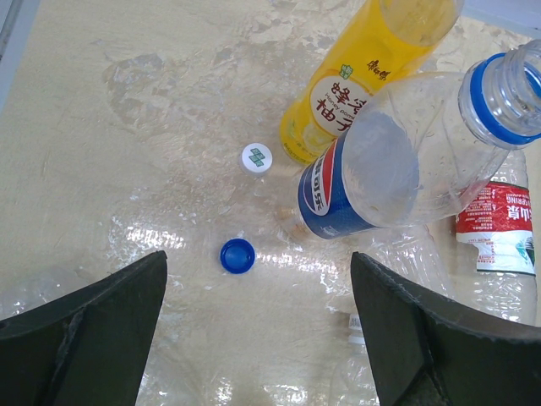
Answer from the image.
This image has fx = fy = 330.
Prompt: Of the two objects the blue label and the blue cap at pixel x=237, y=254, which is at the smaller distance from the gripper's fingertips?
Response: The blue label

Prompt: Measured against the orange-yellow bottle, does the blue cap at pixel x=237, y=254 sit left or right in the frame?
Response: Left

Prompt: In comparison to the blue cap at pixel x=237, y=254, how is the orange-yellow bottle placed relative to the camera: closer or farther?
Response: Closer

